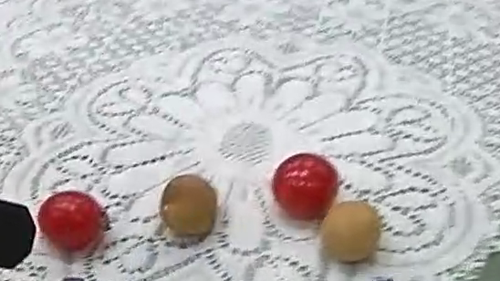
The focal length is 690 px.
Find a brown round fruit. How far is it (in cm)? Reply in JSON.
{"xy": [187, 202], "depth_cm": 30.2}
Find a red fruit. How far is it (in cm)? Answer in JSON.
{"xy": [70, 218], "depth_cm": 29.7}
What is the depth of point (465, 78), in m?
0.41
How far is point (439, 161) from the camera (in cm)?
34.3
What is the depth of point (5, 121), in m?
0.40
